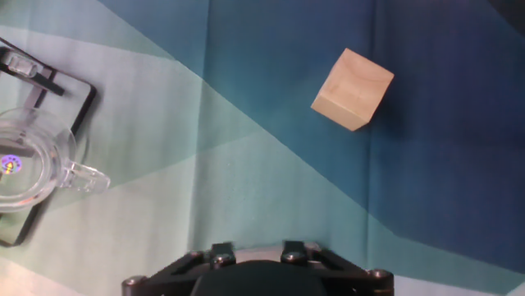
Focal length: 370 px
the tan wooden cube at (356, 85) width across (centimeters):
5.9
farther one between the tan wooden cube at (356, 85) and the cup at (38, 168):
tan wooden cube
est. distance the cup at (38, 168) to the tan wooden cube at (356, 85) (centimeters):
30.3
